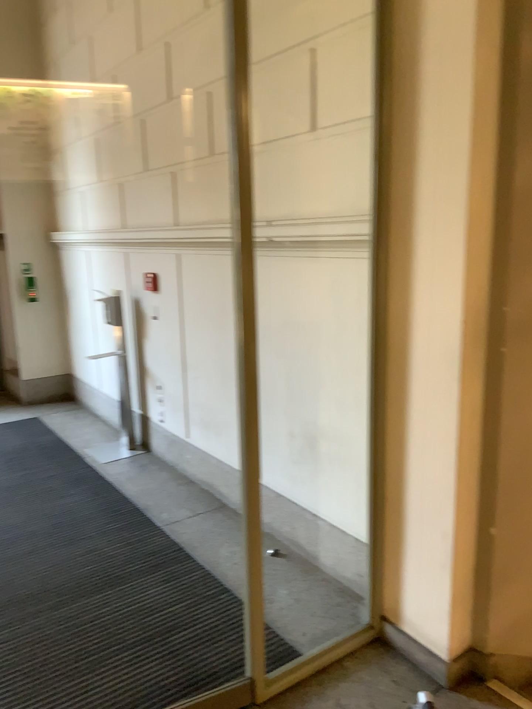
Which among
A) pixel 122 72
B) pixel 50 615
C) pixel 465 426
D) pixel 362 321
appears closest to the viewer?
pixel 465 426

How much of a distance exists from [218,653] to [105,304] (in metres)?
2.97

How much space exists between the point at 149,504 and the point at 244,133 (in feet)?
7.93

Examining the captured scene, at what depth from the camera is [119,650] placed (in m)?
2.56

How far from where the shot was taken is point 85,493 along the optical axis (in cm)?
409

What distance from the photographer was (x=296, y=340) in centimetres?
303

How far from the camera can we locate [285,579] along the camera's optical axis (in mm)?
3043

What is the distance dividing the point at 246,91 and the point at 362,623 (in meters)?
2.74

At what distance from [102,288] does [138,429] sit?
3.92 feet

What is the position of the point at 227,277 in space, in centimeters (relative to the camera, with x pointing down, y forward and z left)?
(-44, 369, 24)

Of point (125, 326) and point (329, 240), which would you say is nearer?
point (329, 240)

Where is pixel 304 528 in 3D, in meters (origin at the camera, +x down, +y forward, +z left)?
(0.97, 3.15, -0.21)

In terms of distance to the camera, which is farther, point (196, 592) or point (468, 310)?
point (196, 592)

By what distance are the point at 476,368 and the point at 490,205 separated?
579mm

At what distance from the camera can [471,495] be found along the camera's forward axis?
7.42 feet

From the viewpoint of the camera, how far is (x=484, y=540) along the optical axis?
232cm

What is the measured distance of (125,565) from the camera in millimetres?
3211

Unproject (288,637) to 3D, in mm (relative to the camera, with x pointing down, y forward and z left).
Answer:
(1251, 2537, -100)

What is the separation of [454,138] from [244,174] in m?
1.34

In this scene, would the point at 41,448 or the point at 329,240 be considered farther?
the point at 41,448

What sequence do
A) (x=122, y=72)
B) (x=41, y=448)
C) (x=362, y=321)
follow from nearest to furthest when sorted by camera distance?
(x=362, y=321) → (x=122, y=72) → (x=41, y=448)

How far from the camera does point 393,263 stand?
7.58 ft

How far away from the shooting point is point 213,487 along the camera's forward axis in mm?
4027
